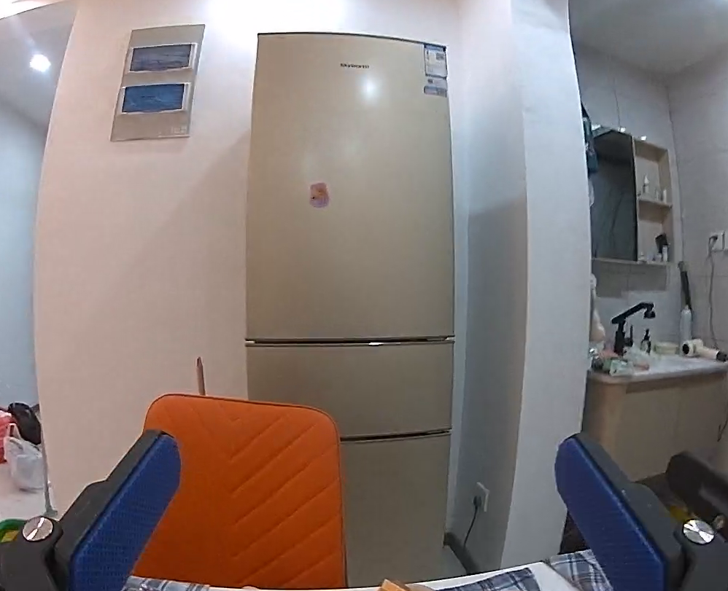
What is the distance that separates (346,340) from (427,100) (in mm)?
659

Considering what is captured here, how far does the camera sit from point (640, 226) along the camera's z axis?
5.798ft

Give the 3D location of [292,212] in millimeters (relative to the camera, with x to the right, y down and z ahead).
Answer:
(-171, -198, 1047)

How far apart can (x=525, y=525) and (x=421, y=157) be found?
116.9cm

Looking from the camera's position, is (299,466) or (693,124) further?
(693,124)

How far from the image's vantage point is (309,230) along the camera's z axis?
1054mm

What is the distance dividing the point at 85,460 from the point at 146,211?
1.00 meters

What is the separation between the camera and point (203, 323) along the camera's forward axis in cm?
149.8

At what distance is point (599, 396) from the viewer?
1.32m

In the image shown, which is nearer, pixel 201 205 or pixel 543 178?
pixel 543 178

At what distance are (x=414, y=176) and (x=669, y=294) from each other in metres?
1.56

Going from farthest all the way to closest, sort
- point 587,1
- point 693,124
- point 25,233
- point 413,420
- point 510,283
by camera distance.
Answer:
1. point 25,233
2. point 693,124
3. point 587,1
4. point 510,283
5. point 413,420

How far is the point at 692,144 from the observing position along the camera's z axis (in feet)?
5.62

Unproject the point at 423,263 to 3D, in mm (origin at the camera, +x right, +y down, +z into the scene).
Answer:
(147, -80, 1103)

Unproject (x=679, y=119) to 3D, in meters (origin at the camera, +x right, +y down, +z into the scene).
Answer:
(1.638, -0.924, 1.776)

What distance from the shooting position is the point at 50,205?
1.39m

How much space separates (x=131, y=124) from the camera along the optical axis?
144.0 centimetres

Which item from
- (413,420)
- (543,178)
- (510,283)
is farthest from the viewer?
(510,283)

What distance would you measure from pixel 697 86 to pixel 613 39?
1.690ft

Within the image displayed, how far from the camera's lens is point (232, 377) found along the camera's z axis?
151.7 cm

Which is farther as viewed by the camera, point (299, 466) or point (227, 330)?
point (227, 330)

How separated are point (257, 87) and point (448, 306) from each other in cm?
74.2

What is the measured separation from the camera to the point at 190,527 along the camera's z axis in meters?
0.63
